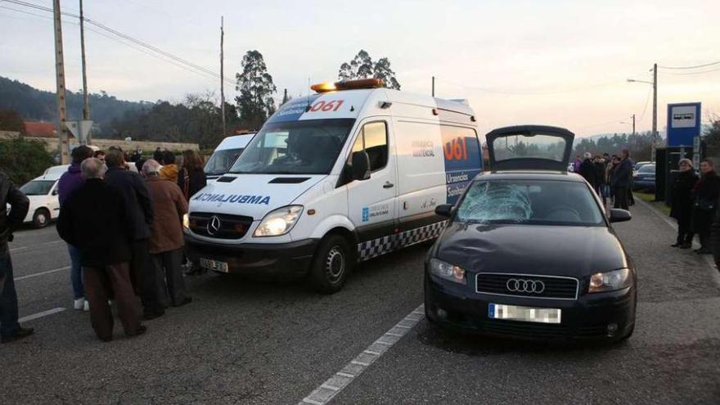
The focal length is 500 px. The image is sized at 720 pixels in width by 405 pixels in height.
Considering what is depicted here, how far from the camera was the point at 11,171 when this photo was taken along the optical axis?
20.1 metres

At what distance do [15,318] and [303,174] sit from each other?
3234 millimetres

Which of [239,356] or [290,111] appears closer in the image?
[239,356]

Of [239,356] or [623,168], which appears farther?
[623,168]

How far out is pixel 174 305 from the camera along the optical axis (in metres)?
5.66

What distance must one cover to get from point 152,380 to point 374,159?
383 cm

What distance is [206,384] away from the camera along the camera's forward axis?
371 cm

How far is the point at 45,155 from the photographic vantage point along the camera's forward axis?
21.6 metres

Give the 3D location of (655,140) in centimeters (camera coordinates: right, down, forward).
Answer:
(2567, -540, 4303)

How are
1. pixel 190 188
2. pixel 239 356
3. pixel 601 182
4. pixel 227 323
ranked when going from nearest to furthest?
pixel 239 356, pixel 227 323, pixel 190 188, pixel 601 182

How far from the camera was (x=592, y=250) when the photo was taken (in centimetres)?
418

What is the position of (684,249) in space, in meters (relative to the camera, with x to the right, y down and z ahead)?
(5.60, 0.81, 8.56)

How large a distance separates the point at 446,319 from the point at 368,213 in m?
2.43

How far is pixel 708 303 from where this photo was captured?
5477 millimetres

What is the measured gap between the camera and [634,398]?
340 cm

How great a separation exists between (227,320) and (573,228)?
3.57 metres

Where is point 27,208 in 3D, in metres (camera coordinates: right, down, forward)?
(-3.10, 0.05, 4.62)

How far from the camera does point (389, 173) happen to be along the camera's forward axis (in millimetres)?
6805

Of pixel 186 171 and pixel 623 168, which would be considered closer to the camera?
pixel 186 171

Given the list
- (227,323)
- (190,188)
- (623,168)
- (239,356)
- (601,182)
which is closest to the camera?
(239,356)

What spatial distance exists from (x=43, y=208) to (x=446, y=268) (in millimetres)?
13971

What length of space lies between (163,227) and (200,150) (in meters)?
50.0

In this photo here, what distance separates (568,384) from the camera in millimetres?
3596
